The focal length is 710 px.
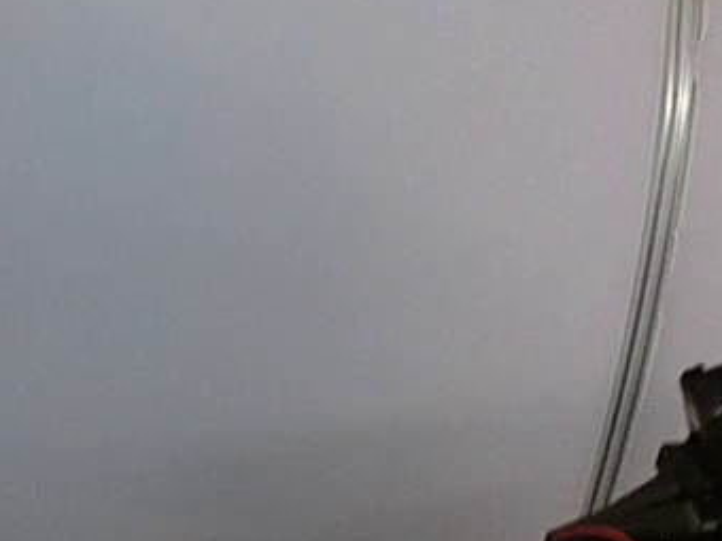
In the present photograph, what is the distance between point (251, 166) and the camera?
0.629m

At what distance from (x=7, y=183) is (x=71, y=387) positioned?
0.620 ft

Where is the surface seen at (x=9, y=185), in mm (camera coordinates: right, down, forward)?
(-283, -71, 528)

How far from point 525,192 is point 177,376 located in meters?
0.430

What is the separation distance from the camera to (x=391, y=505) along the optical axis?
805 millimetres

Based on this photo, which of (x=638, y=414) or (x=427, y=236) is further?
(x=638, y=414)

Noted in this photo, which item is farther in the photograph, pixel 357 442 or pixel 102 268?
pixel 357 442

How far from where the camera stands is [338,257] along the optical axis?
0.695 meters

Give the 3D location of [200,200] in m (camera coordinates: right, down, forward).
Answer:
(-0.140, -0.062, 0.613)

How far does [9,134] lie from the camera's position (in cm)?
51.8

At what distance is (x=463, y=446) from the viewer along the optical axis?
2.751ft

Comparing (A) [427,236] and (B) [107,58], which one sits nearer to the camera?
(B) [107,58]

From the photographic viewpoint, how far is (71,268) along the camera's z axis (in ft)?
1.867

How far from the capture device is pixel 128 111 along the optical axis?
563 millimetres

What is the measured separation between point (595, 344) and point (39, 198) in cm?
70.4

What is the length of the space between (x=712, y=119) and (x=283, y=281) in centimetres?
59.4

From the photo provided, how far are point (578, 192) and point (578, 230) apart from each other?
4.7cm

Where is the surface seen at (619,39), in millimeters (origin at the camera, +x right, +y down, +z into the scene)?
(323, -286, 821)

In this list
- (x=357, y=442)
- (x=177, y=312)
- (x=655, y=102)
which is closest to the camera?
(x=177, y=312)

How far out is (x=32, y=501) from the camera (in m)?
0.592

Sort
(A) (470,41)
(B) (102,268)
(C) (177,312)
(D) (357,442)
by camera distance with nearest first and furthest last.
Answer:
(B) (102,268), (C) (177,312), (A) (470,41), (D) (357,442)

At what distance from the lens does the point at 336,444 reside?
744 mm

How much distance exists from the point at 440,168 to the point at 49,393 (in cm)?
44.0
